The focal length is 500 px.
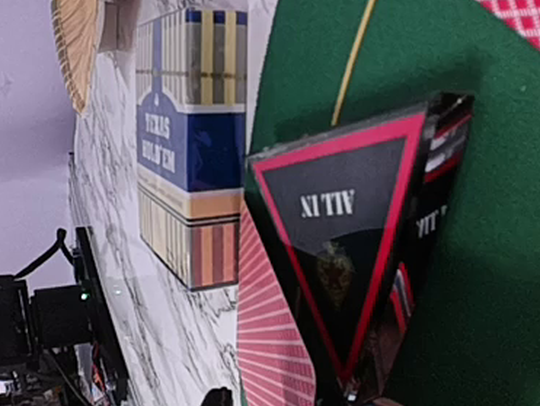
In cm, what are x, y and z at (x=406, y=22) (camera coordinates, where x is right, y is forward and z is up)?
(2.6, 8.8, 3.4)

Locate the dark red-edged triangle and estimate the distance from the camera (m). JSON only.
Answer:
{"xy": [342, 224], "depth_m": 0.097}

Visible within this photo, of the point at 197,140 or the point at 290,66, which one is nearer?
the point at 290,66

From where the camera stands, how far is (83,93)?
279 millimetres

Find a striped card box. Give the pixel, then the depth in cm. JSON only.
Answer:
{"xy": [187, 152], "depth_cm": 15.0}

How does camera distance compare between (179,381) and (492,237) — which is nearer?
(492,237)

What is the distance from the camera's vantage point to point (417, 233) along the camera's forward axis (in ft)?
0.286

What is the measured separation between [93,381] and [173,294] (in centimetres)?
36.6

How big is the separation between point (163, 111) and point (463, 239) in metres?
0.114

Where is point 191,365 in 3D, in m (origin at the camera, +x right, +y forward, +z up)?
(-0.038, 0.235, -0.080)

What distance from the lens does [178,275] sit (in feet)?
0.552

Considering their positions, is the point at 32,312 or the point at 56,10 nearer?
the point at 56,10

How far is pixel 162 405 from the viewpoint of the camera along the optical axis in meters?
0.306

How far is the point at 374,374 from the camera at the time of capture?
0.336ft

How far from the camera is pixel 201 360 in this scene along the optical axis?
0.221 meters

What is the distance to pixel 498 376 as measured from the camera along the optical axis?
0.256 ft

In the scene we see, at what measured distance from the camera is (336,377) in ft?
0.343

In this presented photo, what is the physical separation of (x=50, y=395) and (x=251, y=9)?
3395mm

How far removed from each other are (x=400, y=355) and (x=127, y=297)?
0.288 m
